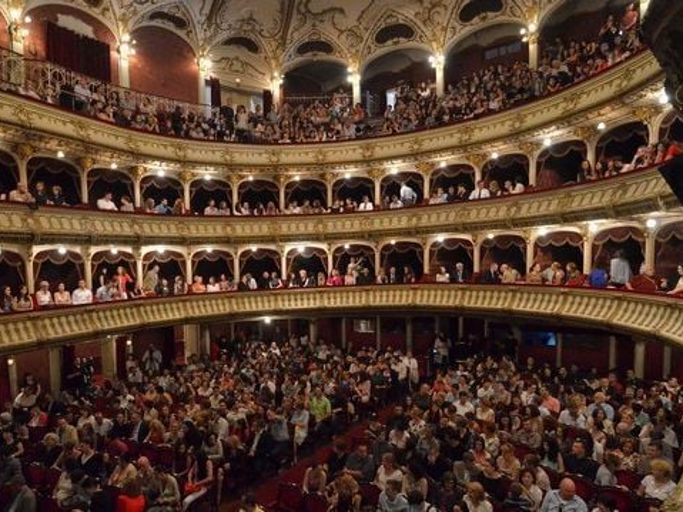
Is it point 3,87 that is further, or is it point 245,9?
point 245,9

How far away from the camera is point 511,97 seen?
1805cm

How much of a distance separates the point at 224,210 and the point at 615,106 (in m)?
13.9

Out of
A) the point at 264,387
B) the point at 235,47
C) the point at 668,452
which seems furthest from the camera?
the point at 235,47

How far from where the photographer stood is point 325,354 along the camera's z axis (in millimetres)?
17534

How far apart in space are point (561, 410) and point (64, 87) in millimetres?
16798

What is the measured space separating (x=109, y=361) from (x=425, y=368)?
11.7 m

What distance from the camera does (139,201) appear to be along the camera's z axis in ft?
58.1

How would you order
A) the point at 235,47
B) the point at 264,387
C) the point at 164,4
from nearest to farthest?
the point at 264,387
the point at 164,4
the point at 235,47

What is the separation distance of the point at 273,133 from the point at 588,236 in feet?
42.7

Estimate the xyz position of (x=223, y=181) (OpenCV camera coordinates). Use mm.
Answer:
(-5157, -3218, 20630)

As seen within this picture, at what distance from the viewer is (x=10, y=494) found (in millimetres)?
6249

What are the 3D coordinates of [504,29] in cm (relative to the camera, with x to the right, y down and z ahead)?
(668, -941, 2081)

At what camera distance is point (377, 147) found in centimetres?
2064

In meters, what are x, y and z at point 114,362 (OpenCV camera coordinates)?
(-8.30, 3.91, 17.03)

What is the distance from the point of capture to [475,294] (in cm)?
1703

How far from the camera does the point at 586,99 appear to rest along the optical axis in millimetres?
14754

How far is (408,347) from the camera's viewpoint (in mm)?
21589

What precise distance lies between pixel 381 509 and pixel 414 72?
21.3m

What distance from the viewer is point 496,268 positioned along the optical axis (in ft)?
56.7

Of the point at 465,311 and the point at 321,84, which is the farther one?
the point at 321,84

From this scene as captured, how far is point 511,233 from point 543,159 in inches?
111

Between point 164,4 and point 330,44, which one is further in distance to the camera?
point 330,44
